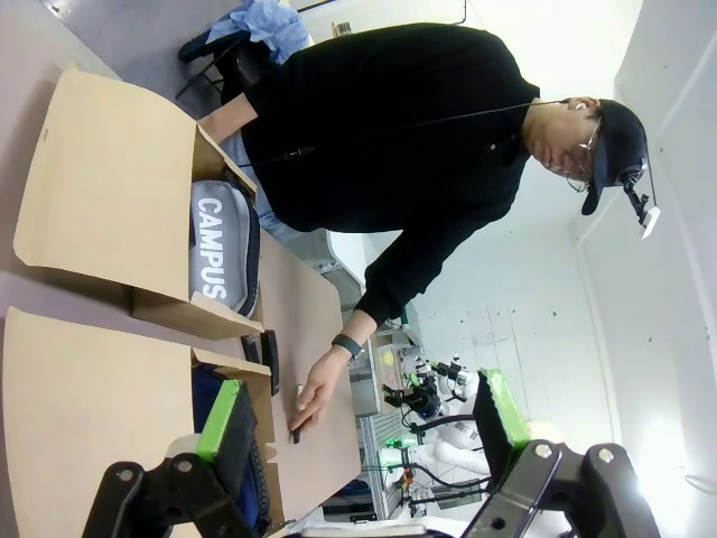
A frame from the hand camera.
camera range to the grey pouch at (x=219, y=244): 506 millimeters
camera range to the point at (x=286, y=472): 688 millimeters
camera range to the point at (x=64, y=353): 253 millimeters
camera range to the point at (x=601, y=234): 3087 millimeters
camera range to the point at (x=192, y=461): 91 millimeters
